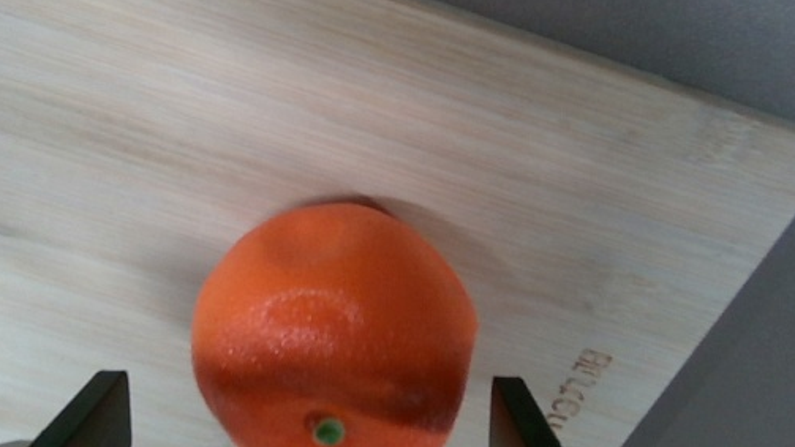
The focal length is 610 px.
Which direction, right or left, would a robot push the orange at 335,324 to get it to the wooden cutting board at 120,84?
left

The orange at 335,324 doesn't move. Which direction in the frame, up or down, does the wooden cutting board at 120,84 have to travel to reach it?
down

